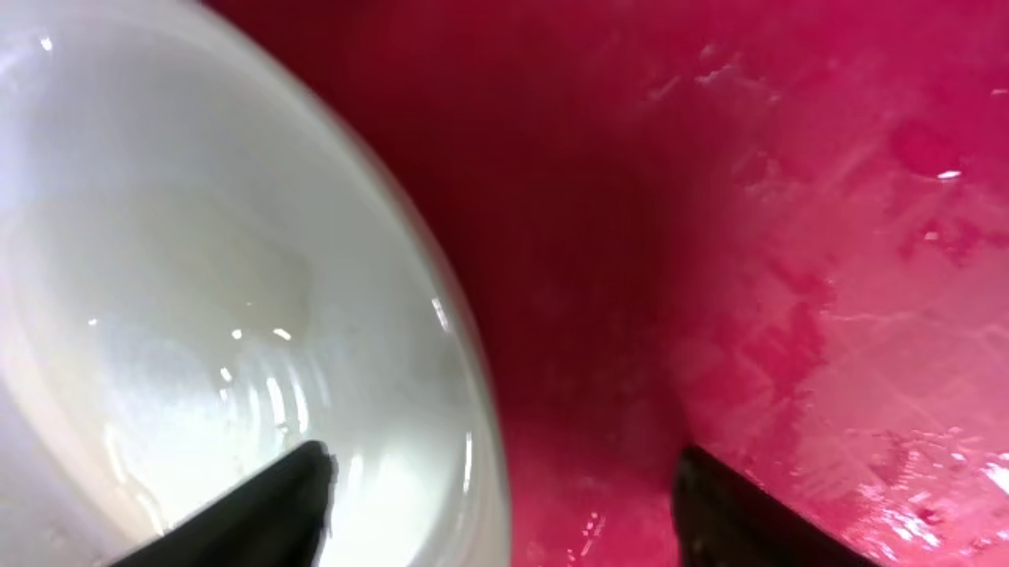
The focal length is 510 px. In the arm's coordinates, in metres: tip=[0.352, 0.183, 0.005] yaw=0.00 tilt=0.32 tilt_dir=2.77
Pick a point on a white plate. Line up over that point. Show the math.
White plate: at (232, 325)
Going straight down, the gripper lands at: (517, 430)
Error right in the picture ≈ -0.063 m
Error up in the picture ≈ 0.019 m
Picture right, in the arm's axes = (cos(yaw), sin(yaw)) = (cos(0.00), sin(0.00)) = (1.000, 0.000)
Picture up, in the arm's axes = (-sin(yaw), cos(yaw)) = (0.000, 1.000)
Move = error right × picture right + error up × picture up = -0.063 × (1.000, 0.000) + 0.019 × (0.000, 1.000) = (-0.063, 0.019) m
Target = tip + move = (0.352, 0.183) + (-0.063, 0.019) = (0.289, 0.202) m
Length of the move = √((-0.063)² + 0.019²) = 0.066 m
Already lined up (within 0.02 m)? 0.066 ≥ 0.02, so no
